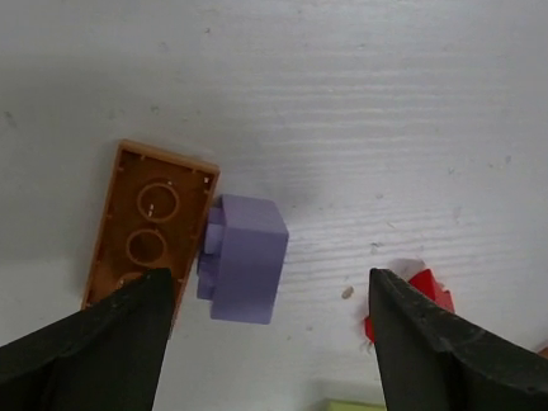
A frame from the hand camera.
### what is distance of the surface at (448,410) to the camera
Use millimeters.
76 millimeters

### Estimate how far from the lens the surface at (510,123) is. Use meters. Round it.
0.18 meters

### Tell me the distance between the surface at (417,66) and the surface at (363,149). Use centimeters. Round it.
3 centimeters

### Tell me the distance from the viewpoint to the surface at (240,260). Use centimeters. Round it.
15 centimeters

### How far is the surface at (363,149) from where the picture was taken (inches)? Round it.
7 inches

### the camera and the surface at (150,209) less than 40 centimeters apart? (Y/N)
Y

